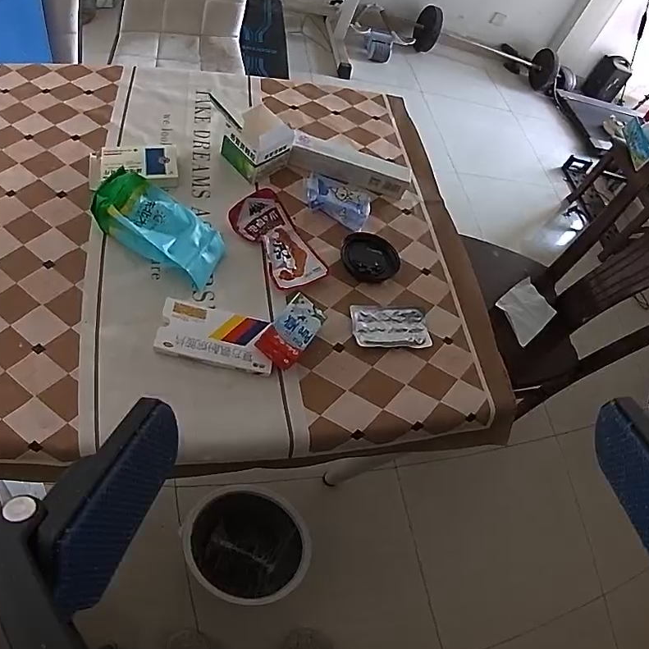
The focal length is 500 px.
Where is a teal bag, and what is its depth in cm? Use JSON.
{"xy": [165, 230], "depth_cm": 58.4}
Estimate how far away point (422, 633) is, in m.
0.996
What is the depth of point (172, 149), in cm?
70.4
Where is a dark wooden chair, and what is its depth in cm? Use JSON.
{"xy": [620, 262], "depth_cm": 113.0}
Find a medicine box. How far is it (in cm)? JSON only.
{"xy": [210, 345], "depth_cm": 54.8}
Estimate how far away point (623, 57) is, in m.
3.098
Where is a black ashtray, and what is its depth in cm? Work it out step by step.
Pixel: (370, 258)
Opposite edges: (339, 254), (400, 262)
Span in pixels = sqrt((400 - 339)**2 + (262 - 254)**2) = 62 px
True span ~ 9.0 cm
Depth = focal length * true span / span in pixels = 500 * 9.0 / 62 = 72.6 cm
